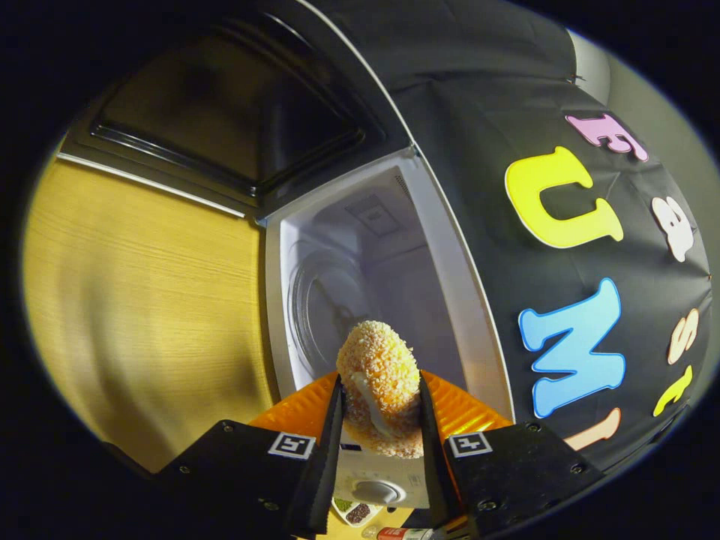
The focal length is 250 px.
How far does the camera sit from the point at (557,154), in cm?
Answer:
42.8 centimeters
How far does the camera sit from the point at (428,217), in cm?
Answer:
19.6 centimeters
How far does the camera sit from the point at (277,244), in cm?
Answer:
28.1 centimeters
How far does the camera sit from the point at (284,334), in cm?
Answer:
24.6 centimeters
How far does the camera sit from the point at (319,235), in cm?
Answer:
33.9 centimeters
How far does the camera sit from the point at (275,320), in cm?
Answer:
25.5 centimeters
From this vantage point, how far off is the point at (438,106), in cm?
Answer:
52.6 centimeters
